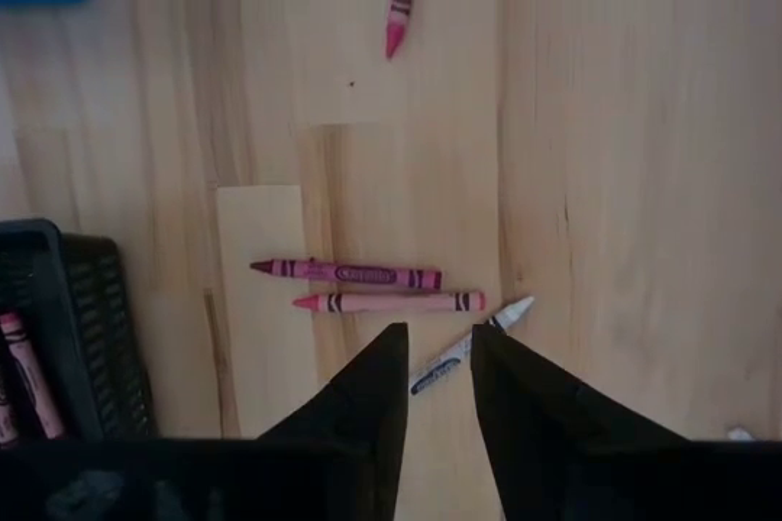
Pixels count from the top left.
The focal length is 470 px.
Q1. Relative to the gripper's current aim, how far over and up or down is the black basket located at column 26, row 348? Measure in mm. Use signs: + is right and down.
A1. (-205, +66)

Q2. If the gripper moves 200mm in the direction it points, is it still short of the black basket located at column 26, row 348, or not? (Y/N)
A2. N

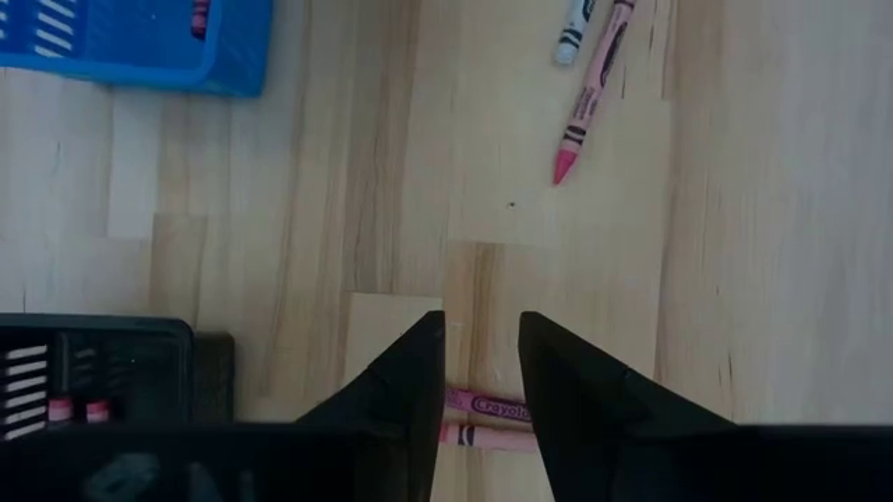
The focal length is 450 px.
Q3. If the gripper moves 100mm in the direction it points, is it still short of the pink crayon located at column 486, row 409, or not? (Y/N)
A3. N

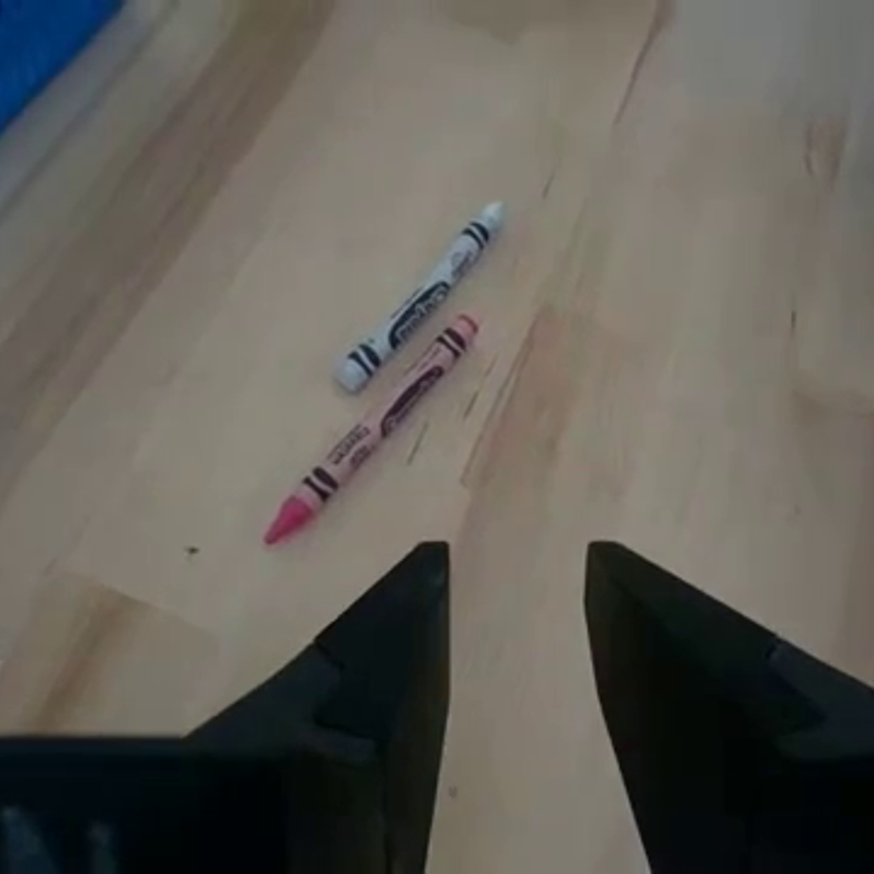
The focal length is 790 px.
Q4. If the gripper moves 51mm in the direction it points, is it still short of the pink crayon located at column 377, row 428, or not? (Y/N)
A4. Y

